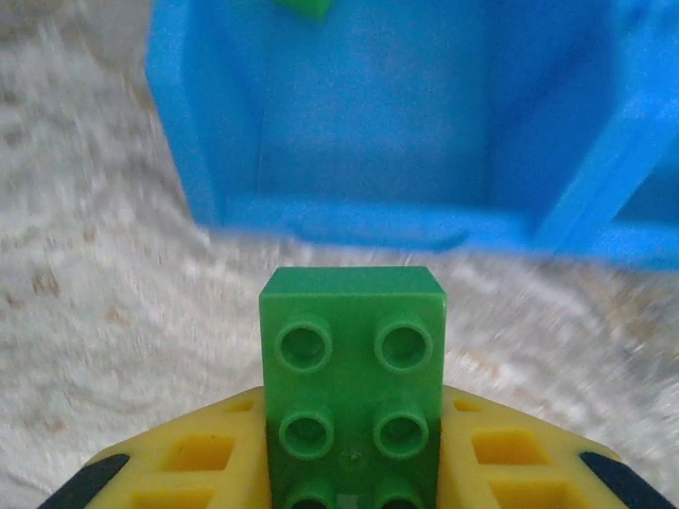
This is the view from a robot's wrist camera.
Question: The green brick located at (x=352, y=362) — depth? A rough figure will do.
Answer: The depth is 7 centimetres.

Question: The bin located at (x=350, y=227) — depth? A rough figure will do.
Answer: The depth is 17 centimetres.

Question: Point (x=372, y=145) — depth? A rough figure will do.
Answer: The depth is 23 centimetres.

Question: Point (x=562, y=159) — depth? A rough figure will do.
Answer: The depth is 16 centimetres.

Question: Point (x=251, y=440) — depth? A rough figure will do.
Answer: The depth is 7 centimetres.

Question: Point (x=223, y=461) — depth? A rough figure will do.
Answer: The depth is 7 centimetres.

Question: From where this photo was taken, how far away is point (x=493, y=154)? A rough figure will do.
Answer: Looks like 22 centimetres.

